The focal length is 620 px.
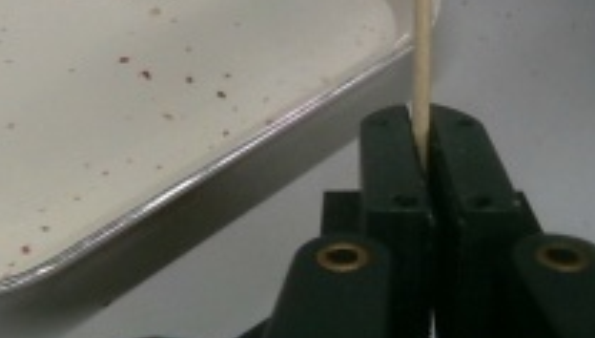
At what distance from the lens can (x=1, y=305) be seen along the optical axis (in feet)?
0.434

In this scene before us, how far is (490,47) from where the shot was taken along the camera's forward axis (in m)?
0.180

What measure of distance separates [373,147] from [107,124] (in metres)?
0.084

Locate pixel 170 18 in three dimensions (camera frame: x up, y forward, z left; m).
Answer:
(0.041, 0.171, 0.034)

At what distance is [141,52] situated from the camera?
164 mm

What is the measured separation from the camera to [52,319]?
0.432ft

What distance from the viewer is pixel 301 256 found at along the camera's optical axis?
0.072m

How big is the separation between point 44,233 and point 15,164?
19 millimetres

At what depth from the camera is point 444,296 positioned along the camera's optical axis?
80 millimetres

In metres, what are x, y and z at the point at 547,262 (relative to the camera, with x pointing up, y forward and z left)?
(-0.010, 0.067, -0.028)

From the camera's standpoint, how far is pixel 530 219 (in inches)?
3.01

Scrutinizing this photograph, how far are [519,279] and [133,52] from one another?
4.92 inches

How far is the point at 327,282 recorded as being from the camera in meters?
0.067

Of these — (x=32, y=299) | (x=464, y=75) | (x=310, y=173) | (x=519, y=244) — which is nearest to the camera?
(x=519, y=244)

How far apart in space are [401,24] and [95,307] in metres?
0.108

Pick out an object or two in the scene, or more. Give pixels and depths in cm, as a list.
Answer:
- white tray [178,196]: 12.8 cm

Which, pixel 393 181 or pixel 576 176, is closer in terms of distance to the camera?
pixel 393 181

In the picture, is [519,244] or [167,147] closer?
[519,244]
